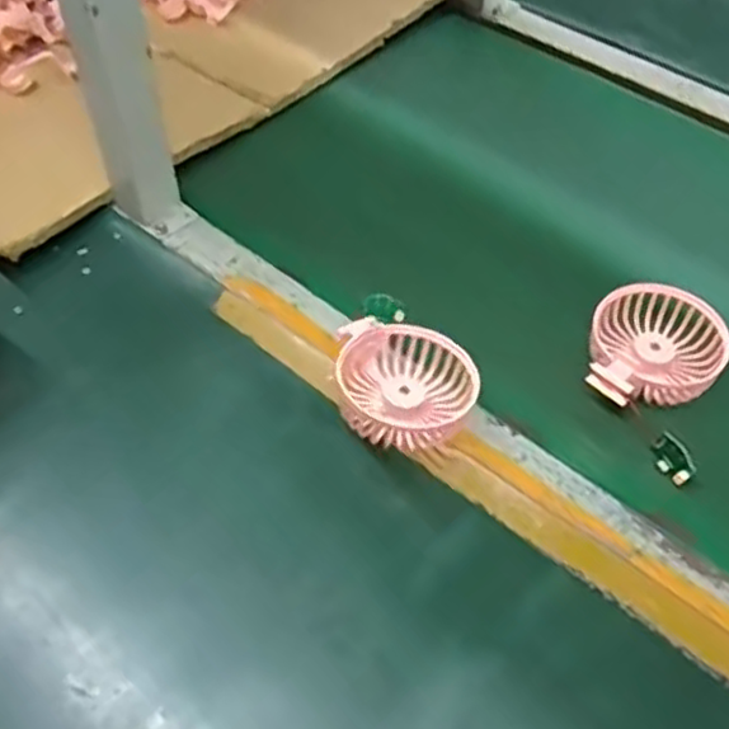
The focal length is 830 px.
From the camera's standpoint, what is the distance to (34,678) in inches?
17.55

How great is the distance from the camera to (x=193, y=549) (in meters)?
0.494

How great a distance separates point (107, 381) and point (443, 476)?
0.242 meters

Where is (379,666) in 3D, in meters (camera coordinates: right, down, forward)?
(0.008, 0.162, 0.448)

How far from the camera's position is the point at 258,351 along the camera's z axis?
58.5 cm

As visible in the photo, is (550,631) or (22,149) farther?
(22,149)

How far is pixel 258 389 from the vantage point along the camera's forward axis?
22.27 inches

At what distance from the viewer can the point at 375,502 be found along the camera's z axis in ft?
1.668

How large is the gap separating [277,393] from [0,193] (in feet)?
1.151

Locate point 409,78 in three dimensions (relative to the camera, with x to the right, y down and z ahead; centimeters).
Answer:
(4.4, -28.1, 81.6)

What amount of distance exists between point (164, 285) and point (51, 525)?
0.197 meters

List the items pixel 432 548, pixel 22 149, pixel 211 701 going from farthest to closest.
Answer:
pixel 22 149 > pixel 432 548 > pixel 211 701

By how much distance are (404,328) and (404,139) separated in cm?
30.7

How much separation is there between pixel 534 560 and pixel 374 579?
0.094m

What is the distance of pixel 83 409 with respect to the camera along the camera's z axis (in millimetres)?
565

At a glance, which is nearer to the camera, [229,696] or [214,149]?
[229,696]

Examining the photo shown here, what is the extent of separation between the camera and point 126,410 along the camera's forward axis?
56.1cm

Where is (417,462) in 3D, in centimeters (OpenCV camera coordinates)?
(3.3, 6.2, 52.1)

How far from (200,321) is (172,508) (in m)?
0.148

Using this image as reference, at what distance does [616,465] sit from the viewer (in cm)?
83.3

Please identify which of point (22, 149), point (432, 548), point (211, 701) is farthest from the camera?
point (22, 149)

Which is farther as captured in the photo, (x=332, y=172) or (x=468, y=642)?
(x=332, y=172)

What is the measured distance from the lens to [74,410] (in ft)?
1.853
